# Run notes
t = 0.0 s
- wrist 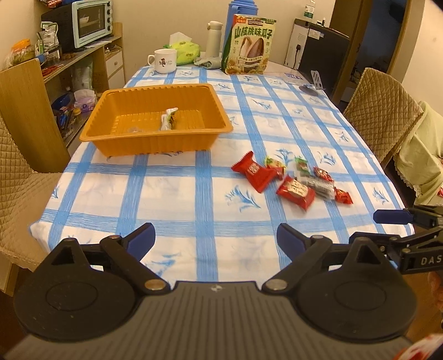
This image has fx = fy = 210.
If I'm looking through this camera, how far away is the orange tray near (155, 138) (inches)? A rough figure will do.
14 inches
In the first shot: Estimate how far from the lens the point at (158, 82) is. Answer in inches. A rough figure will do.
25 inches
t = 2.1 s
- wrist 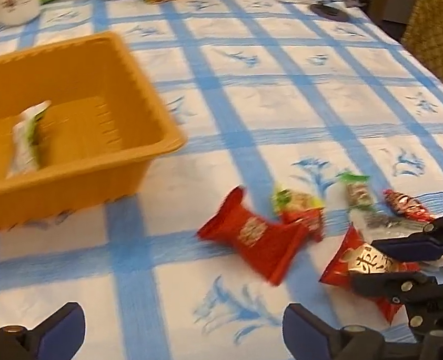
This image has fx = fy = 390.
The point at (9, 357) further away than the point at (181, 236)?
No
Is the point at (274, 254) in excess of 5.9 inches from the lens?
Yes
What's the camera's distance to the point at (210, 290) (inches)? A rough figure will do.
10 inches
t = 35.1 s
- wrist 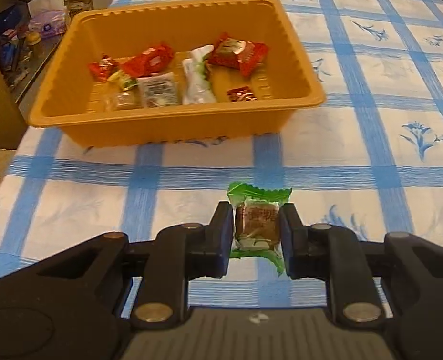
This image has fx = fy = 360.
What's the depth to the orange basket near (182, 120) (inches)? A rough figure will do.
13 inches
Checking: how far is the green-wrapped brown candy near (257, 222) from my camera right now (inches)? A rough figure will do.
5 inches
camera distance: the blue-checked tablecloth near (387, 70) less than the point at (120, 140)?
No
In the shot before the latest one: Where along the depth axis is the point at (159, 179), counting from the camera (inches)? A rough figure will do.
13 inches
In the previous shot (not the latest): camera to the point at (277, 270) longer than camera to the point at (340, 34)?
No
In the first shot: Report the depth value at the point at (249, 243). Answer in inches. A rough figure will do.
11 inches
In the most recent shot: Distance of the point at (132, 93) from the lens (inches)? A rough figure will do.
15 inches
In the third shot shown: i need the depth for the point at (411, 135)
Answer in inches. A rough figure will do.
14 inches
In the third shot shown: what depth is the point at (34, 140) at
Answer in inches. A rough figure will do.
15 inches
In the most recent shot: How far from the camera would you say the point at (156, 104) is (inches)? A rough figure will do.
14 inches
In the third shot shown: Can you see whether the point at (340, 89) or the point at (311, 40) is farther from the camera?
The point at (311, 40)
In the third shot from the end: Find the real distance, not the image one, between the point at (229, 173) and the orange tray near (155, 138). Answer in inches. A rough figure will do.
6 inches
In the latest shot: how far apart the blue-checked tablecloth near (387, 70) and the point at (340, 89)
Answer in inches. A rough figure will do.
4 inches
